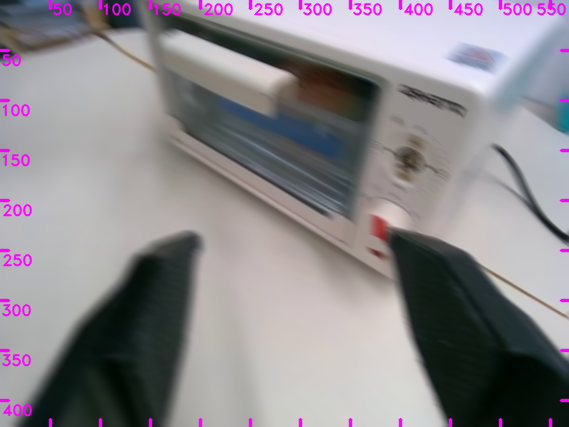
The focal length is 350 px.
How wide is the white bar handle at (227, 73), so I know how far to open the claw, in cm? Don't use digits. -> three centimetres
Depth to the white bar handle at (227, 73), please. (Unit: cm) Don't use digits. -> twenty-five centimetres
